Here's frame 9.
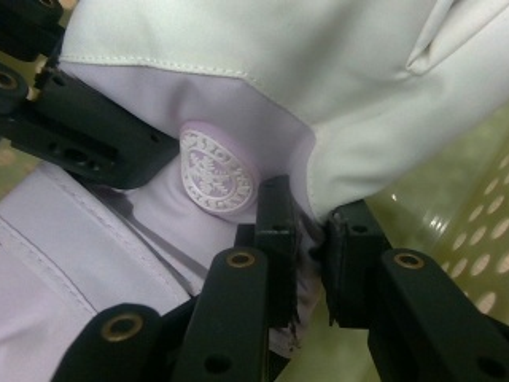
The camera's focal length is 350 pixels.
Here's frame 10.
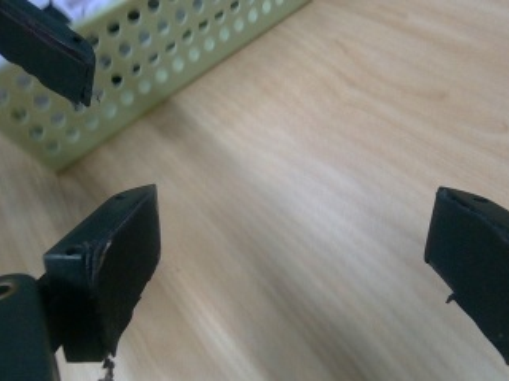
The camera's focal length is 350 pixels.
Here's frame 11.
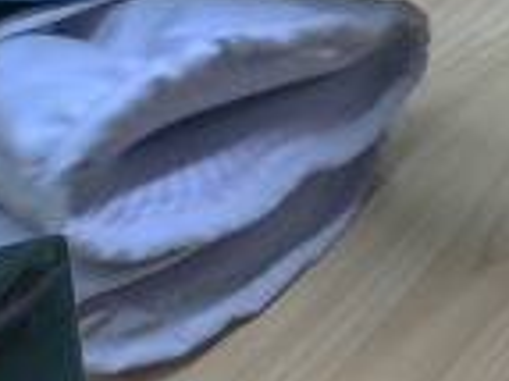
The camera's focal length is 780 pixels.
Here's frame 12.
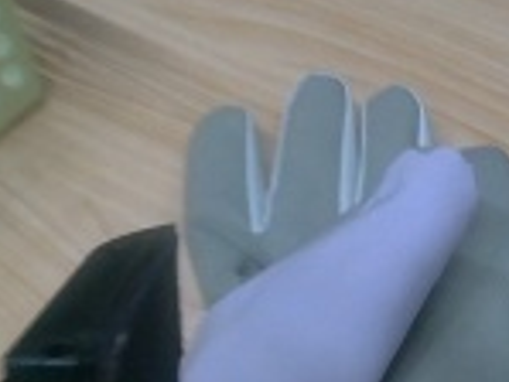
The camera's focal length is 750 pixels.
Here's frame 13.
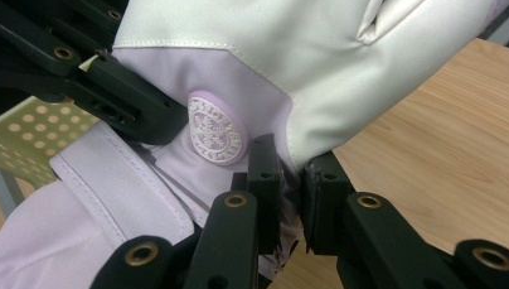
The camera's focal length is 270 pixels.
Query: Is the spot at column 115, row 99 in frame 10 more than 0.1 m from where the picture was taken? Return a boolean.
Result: true
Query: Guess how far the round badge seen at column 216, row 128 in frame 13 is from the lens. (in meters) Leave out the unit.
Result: 0.092
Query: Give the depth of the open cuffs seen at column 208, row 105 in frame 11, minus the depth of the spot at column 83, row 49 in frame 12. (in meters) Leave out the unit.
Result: -0.183
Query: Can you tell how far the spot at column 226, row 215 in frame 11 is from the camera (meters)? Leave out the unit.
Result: 0.166
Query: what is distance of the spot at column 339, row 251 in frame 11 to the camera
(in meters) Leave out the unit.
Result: 0.206
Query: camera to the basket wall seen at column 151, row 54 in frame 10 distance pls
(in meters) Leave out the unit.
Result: 0.236
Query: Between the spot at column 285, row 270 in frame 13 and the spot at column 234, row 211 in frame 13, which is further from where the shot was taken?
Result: spot at column 285, row 270 in frame 13
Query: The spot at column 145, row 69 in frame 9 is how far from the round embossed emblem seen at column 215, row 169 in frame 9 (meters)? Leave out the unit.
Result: 0.029
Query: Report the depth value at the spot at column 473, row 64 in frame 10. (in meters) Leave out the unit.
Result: 0.238
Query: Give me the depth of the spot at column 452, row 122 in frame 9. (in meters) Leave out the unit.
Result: 0.075
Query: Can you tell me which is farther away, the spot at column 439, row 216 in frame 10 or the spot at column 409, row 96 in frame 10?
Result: spot at column 409, row 96 in frame 10
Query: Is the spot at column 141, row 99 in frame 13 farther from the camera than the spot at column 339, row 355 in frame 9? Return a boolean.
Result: false
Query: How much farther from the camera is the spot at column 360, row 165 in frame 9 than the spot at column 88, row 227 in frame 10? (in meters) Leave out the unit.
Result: 0.021
